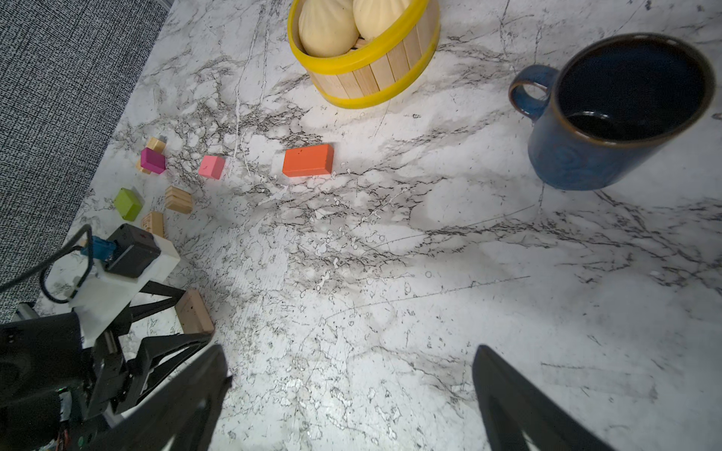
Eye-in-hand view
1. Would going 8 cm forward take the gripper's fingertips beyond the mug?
No.
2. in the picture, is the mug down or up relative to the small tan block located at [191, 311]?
Up.
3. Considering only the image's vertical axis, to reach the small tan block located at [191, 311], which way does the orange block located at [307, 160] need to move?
Down.
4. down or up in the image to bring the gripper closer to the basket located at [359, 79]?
Up.
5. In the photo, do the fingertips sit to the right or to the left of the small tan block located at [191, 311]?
Right.
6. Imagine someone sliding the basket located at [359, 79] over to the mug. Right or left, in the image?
Right.
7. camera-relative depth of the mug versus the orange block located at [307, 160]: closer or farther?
Closer.
